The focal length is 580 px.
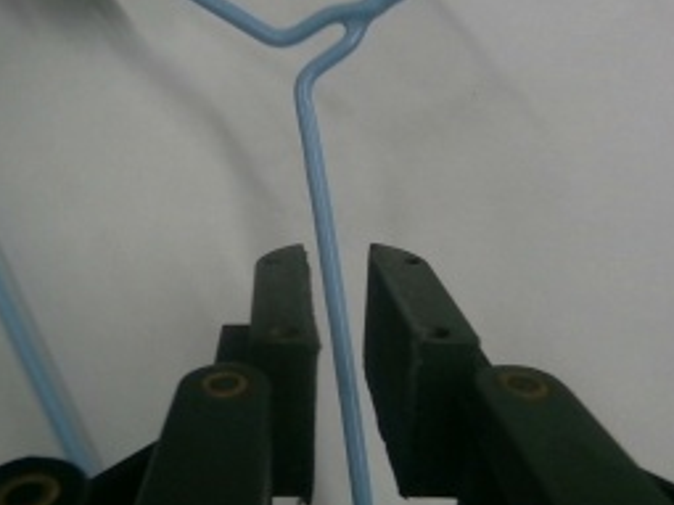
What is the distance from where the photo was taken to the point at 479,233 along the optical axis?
0.585 feet

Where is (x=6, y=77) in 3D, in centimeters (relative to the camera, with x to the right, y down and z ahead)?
(-10.2, -5.4, 16.9)

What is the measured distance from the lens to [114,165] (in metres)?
0.167

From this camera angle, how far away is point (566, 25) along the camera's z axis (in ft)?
0.674

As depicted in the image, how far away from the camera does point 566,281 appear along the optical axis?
178 mm

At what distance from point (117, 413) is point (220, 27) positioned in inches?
4.86

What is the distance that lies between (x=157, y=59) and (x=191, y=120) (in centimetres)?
2.4

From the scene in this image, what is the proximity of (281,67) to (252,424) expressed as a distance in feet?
0.472

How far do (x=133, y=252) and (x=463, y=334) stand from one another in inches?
4.38

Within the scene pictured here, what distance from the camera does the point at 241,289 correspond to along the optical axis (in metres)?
0.162

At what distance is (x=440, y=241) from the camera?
17.6 centimetres

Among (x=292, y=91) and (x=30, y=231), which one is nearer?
(x=30, y=231)

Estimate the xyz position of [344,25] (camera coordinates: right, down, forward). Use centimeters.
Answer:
(0.2, -7.4, 19.1)

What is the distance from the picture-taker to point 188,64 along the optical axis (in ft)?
0.589

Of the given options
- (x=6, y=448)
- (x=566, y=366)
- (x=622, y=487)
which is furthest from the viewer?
(x=566, y=366)

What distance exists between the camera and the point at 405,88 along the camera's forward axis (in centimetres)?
18.9

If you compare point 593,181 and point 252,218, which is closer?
point 252,218
